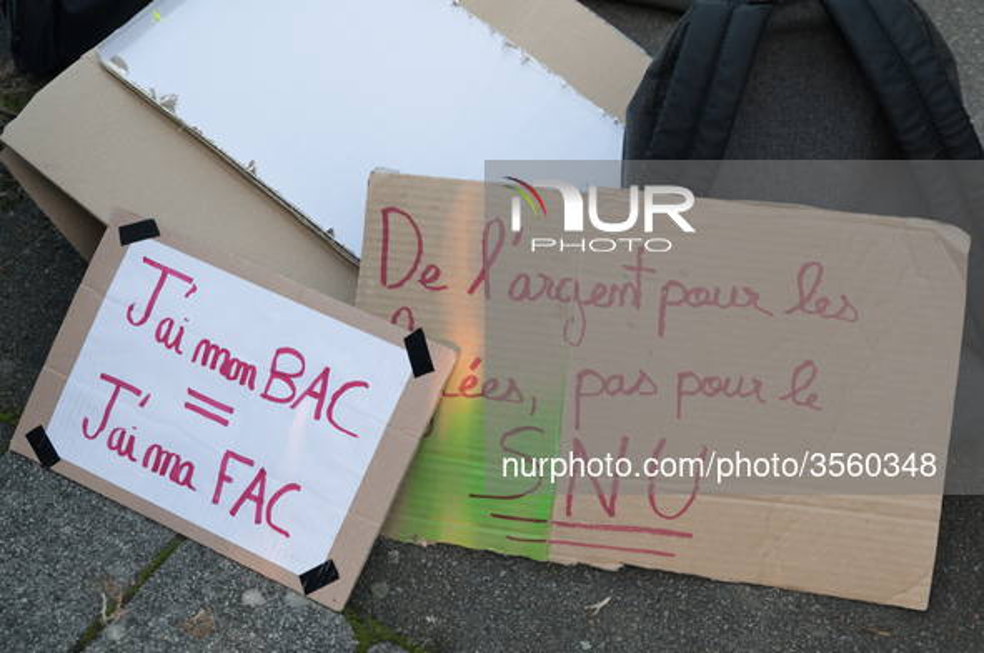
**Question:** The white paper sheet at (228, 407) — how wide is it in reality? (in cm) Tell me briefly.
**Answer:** Just about 29.0cm.

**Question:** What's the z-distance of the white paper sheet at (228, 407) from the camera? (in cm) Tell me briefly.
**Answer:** 90.9cm.

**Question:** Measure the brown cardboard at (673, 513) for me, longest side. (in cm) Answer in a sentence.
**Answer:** It measures roughly 55.3cm.

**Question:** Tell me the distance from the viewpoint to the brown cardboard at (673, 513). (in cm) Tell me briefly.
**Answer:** Roughly 89.2cm.

